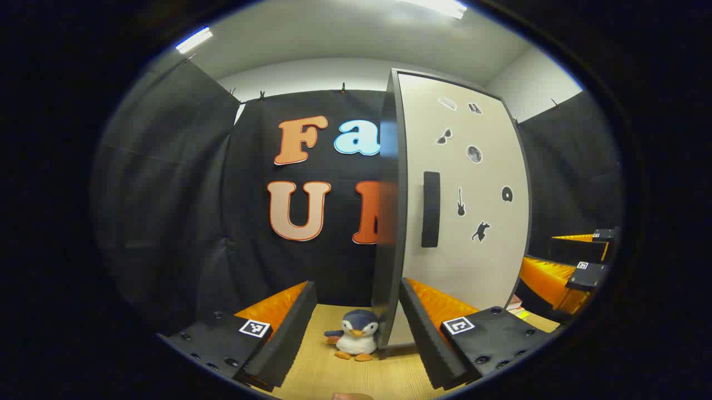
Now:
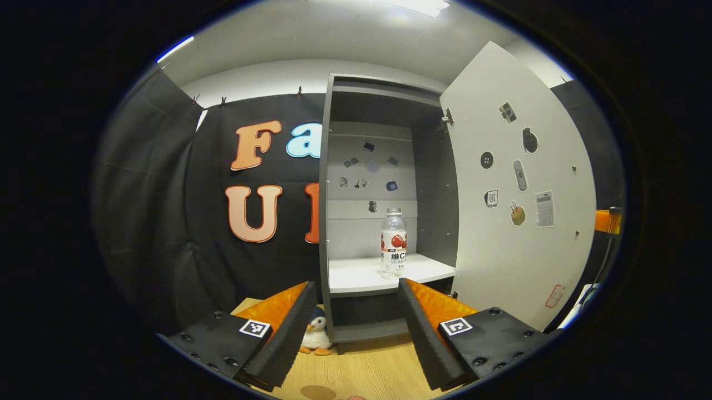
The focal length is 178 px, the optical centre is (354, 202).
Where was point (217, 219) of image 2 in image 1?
[255, 214]
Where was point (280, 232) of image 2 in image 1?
[326, 231]
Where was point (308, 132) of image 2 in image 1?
[356, 129]
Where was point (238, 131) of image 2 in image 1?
[281, 125]
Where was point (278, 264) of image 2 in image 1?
[321, 263]
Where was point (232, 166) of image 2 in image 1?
[276, 161]
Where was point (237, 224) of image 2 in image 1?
[278, 221]
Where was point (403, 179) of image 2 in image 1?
hidden
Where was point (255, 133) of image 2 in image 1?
[299, 128]
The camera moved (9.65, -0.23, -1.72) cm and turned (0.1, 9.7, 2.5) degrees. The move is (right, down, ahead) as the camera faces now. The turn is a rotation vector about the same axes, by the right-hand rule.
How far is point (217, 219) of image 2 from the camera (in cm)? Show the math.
Match in image 1: (255, 214)
Lens distortion: too large to triangulate
Depth ≈ 72.6 cm
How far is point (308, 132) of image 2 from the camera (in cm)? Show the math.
Match in image 1: (356, 129)
Lens distortion: too large to triangulate
Depth ≈ 86.0 cm
